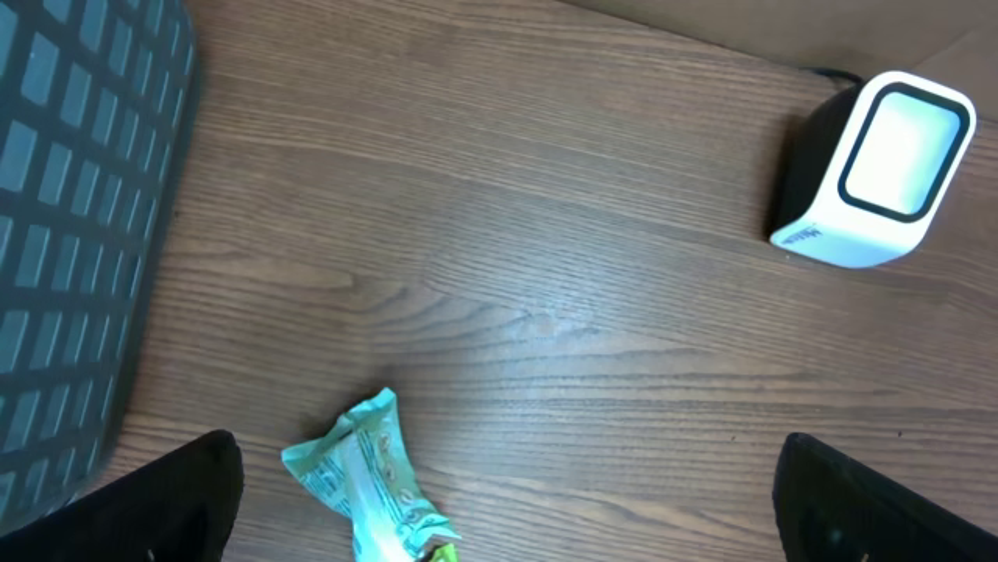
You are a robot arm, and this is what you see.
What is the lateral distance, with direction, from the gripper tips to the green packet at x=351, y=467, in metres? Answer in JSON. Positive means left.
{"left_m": 0.092}
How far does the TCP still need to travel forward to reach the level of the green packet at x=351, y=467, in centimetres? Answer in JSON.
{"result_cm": 15.9}
